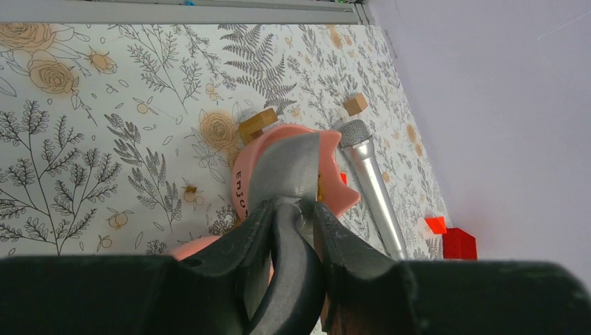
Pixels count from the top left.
- the point at x=143, y=103 depth (from camera) (cm): 27.1
- dist the point at x=226, y=152 to the point at x=514, y=16 (cm): 54.0
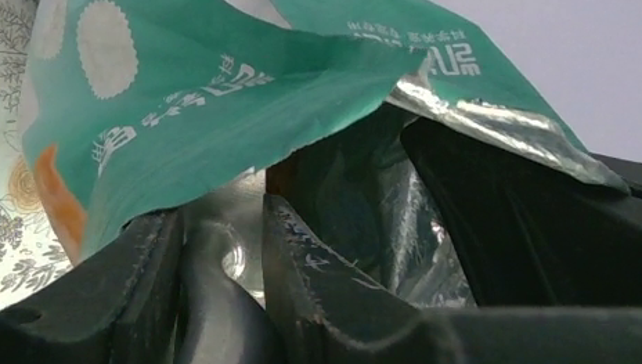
- the point at x=393, y=188 depth (from camera) (cm): 24.0
- dist the point at x=419, y=166 to the point at x=500, y=223 (cm): 3.1
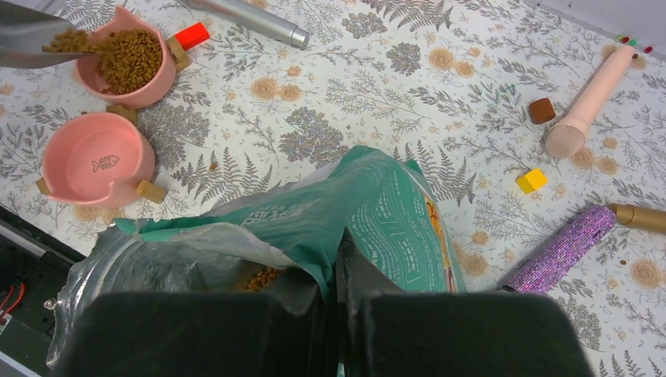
- the point at x=115, y=59 depth (from camera) (cm): 48.7
- dist the point at x=473, y=111 to the point at x=22, y=138 (cm): 67.9
